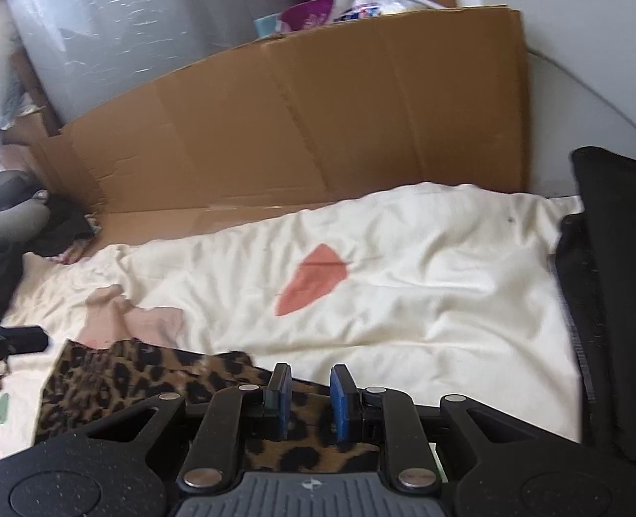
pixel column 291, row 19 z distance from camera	36.1 centimeters
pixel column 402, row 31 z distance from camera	25.0 centimeters
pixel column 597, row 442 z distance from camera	14.7 centimeters
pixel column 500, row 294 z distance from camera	23.6 centimeters
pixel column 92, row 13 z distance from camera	39.9 centimeters
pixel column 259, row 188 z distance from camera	48.2 centimeters
